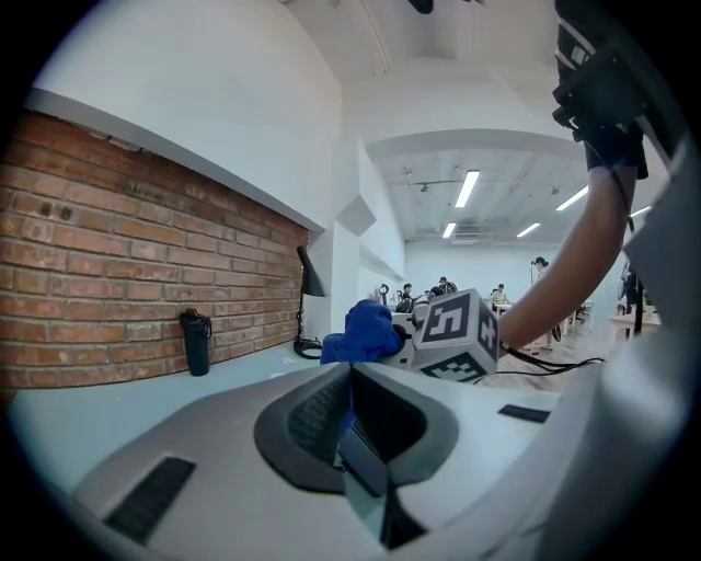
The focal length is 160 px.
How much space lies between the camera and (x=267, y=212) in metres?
0.713

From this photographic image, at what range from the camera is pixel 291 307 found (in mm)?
886

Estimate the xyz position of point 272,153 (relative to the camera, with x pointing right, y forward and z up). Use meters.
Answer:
(-0.313, 0.531, 0.500)

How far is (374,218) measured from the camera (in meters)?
1.181

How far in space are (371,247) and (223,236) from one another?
1.695 metres

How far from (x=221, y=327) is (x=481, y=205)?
5086 mm

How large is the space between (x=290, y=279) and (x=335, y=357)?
743 mm

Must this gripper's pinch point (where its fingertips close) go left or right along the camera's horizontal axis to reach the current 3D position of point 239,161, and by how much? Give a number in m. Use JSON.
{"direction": "left", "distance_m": 0.373}

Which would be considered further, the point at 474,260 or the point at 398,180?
the point at 474,260

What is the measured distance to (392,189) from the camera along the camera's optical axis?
314.6cm

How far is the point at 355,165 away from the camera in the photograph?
0.905m

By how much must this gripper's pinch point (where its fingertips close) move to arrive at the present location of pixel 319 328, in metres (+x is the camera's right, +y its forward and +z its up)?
(-0.188, 0.809, -0.229)

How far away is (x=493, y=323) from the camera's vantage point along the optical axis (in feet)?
0.447

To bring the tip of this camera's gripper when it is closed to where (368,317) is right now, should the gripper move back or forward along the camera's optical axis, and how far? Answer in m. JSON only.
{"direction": "forward", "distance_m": 0.099}

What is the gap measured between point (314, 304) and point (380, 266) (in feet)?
6.321

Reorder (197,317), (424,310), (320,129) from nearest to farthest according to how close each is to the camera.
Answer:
(424,310), (197,317), (320,129)

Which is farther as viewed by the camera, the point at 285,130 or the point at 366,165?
the point at 366,165

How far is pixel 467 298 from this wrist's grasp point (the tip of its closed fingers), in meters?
0.114

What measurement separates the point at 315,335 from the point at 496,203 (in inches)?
192.93

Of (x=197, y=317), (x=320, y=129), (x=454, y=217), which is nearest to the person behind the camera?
(x=197, y=317)

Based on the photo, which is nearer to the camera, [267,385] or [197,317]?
[267,385]

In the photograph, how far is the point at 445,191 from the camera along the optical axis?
9.858ft

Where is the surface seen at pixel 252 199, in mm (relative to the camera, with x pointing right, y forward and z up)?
(-432, 625, 349)

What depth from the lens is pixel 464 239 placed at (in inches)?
176.45

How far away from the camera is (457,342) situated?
11.8 centimetres

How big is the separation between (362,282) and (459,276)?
3.946m

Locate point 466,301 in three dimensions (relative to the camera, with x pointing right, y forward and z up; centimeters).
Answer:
(11.0, 13.9, -2.2)
